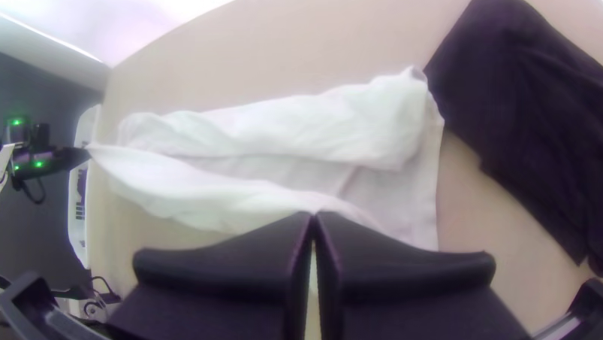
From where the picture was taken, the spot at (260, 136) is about 11 in away.
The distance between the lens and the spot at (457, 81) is 8 in.
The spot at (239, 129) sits 12 in from the camera.
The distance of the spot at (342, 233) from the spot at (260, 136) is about 9 in.
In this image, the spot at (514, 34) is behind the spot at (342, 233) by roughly 3 in.
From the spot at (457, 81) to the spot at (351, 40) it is 5 in.
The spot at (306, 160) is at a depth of 11 in.
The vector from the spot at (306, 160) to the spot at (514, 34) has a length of 10 in.
